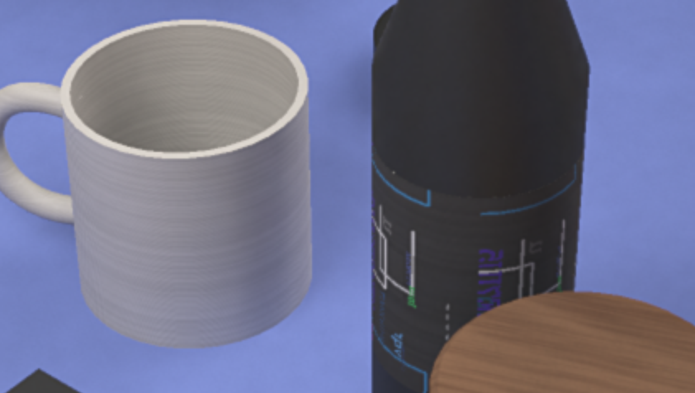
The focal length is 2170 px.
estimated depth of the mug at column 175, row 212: 27 inches.
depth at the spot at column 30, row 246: 30 inches.
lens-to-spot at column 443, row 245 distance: 24 inches.
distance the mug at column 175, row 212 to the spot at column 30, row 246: 4 inches.
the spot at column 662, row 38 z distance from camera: 34 inches.
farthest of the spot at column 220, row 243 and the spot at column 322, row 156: The spot at column 322, row 156.
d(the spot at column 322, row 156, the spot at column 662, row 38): 6 inches.
